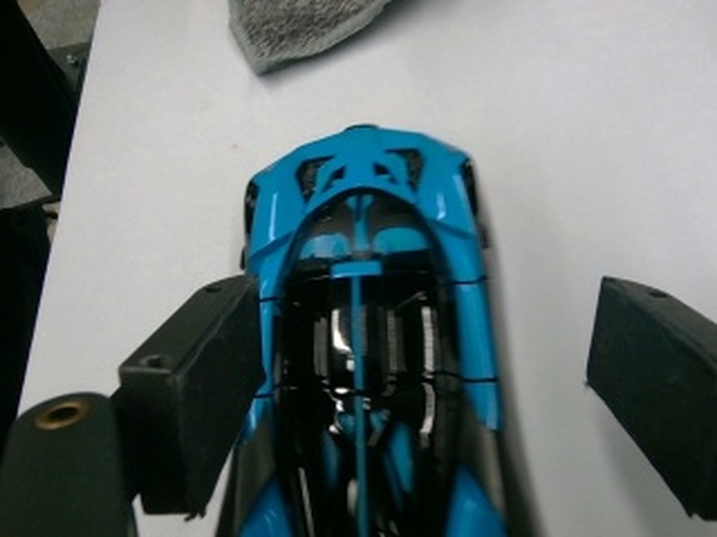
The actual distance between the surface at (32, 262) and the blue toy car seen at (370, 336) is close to 25.7 centimeters.
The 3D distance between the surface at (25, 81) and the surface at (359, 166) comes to 38.3 centimeters.
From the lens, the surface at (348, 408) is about 10.5 centimeters away.
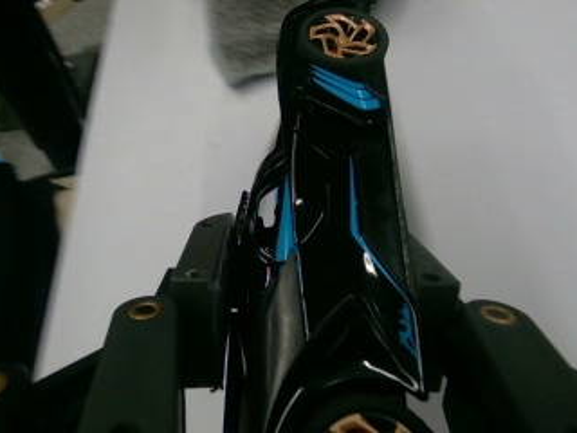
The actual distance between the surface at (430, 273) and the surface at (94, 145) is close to 17.4 centimeters.
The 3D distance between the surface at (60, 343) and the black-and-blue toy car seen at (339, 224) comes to 12.7 centimeters.
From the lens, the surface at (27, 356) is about 21.2 centimeters away.
